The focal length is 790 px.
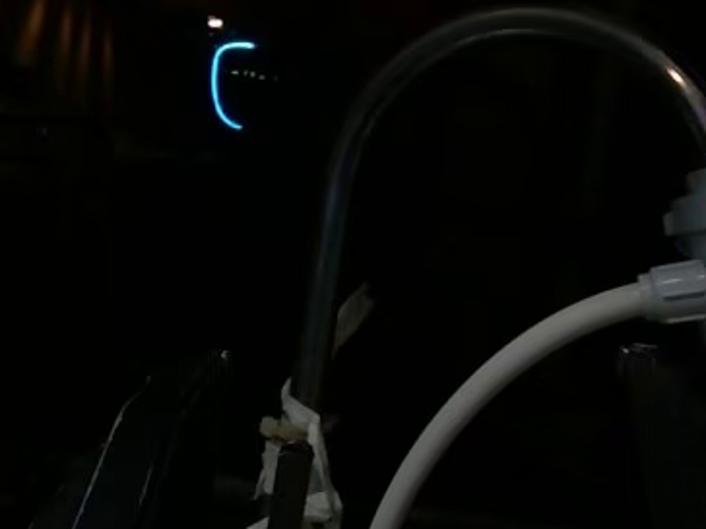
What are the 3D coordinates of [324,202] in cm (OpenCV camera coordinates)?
(-1.2, -2.7, 33.9)

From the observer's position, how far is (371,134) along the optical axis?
0.330 m

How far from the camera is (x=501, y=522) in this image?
0.448m

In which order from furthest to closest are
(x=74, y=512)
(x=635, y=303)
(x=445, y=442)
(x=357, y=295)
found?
(x=357, y=295)
(x=445, y=442)
(x=635, y=303)
(x=74, y=512)

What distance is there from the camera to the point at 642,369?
0.331 ft

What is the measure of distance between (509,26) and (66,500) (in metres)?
0.270

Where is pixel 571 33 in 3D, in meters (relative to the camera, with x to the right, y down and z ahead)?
(0.083, -0.087, 0.292)

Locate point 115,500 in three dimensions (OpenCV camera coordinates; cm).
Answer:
(-2.2, 2.2, 7.3)

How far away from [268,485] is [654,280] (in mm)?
207

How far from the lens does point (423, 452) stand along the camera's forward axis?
31.1 cm

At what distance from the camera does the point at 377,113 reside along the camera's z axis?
0.325 m

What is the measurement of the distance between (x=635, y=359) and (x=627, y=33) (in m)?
0.210

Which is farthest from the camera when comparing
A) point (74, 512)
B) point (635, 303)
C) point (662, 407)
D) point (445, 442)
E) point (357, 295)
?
point (357, 295)

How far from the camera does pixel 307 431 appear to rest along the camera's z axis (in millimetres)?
360

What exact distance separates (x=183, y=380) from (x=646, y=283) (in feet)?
0.629

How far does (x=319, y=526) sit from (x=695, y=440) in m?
0.281

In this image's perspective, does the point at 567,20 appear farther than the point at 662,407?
Yes

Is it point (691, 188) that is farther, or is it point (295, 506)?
point (295, 506)

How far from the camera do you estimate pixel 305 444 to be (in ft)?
1.128

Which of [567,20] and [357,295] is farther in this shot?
[357,295]

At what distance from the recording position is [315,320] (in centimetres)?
35.4

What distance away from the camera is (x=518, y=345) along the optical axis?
28.5cm
